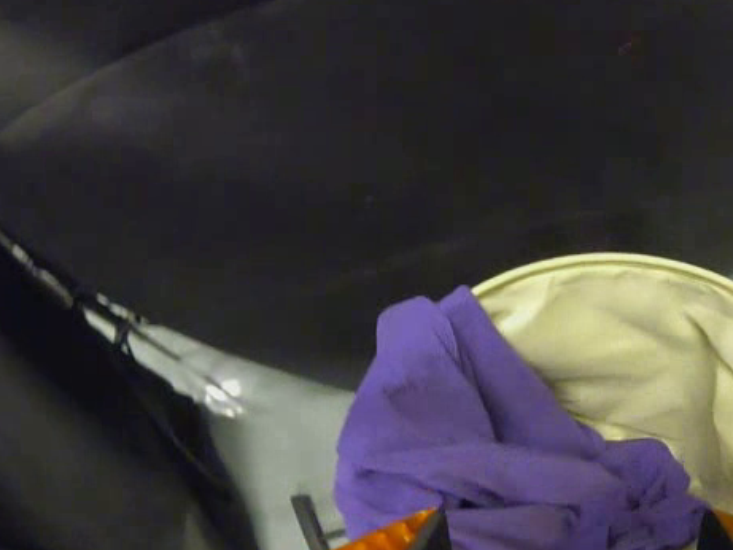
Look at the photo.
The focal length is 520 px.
- how far away is pixel (196, 131) from the camera in this shot
(A) 867 millimetres
(B) 407 millimetres
- (B) 407 millimetres
- How far away does pixel (250, 29) sit from the point where this was shot?
(A) 1561 millimetres
(B) 945 millimetres
(C) 346 millimetres
(D) 572 millimetres
- (C) 346 millimetres
- how far is it pixel (250, 29) to pixel (196, 131)
(A) 105 millimetres
(B) 205 millimetres
(C) 54 millimetres
(D) 399 millimetres
- (A) 105 millimetres
- Camera-to-pixel (679, 142) range?
(A) 456 millimetres
(B) 950 millimetres
- (A) 456 millimetres
- Ranking pixel (242, 170) and pixel (190, 331) by distance from the camera, which comes out farther?
(A) pixel (190, 331)
(B) pixel (242, 170)
- (A) pixel (190, 331)
- is pixel (248, 523) further away than 2000 millimetres from cam
(A) No
(B) Yes
- (A) No
- Could you estimate how far pixel (320, 282) is from the camera?
(A) 595 millimetres
(B) 907 millimetres
- (A) 595 millimetres
